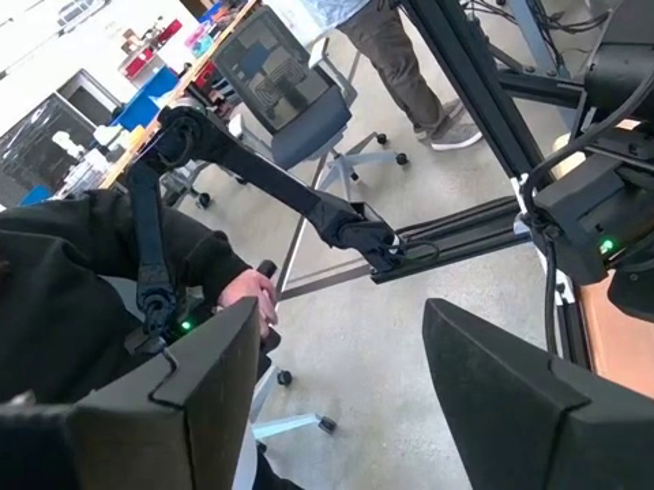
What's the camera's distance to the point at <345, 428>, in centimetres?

164.2 cm.

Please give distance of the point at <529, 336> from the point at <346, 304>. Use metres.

0.875 m.

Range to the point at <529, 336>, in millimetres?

1425 mm.

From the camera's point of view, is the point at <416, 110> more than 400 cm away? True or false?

False.

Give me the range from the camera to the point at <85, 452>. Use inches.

1.4 in.

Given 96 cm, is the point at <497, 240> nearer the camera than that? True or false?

True.

